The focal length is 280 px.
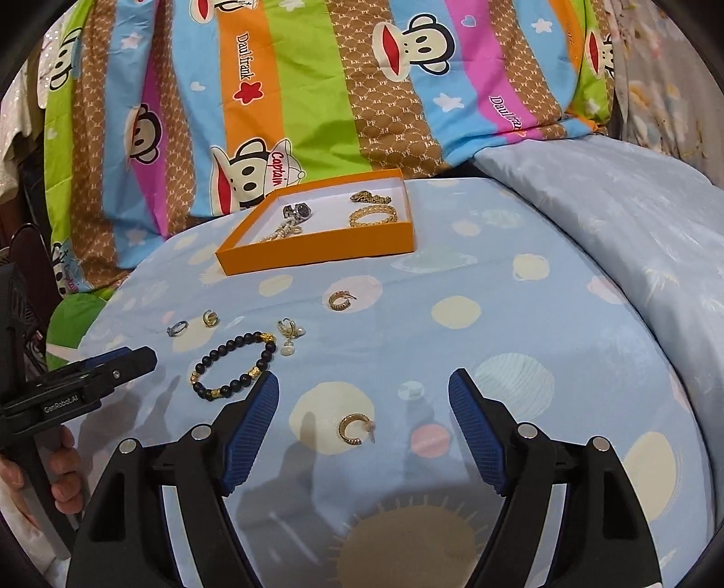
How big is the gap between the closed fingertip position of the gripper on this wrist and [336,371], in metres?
0.045

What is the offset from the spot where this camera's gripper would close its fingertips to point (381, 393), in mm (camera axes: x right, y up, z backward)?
(9, -14, -23)

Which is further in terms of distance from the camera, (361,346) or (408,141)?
(408,141)

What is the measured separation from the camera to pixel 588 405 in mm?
113

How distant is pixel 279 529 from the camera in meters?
0.100

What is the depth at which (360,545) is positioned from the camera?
0.091 metres

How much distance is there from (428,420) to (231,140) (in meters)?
0.613

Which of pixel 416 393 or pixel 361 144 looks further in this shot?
pixel 361 144

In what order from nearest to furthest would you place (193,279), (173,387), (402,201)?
(173,387) → (193,279) → (402,201)

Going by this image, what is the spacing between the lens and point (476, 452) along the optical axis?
0.081 meters

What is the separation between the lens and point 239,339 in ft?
0.654

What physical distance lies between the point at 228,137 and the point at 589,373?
2.206 ft

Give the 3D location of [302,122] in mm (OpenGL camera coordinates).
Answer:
(-125, 369, -475)

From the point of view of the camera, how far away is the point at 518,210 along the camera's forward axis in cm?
29.2

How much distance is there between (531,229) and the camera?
0.838 feet

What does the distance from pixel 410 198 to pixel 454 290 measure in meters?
0.201

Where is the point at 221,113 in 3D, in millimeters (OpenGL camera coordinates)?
(-310, 415, -451)

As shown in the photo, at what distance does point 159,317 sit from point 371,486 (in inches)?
11.31

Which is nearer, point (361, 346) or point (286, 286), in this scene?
point (361, 346)

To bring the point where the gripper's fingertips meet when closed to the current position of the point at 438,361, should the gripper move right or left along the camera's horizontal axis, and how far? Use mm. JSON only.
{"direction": "right", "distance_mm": 43}

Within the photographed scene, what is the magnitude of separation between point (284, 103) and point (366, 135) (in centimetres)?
19.8

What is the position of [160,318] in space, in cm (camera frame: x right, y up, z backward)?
(-22.8, -1.6, -25.7)

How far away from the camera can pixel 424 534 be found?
0.298 ft

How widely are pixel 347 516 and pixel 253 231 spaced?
34.2 cm

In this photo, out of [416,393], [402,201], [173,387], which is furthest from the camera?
[402,201]

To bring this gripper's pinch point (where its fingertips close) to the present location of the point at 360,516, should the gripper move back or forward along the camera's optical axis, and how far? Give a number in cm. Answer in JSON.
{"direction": "back", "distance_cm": 2.7}

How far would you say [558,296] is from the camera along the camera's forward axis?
17.9cm
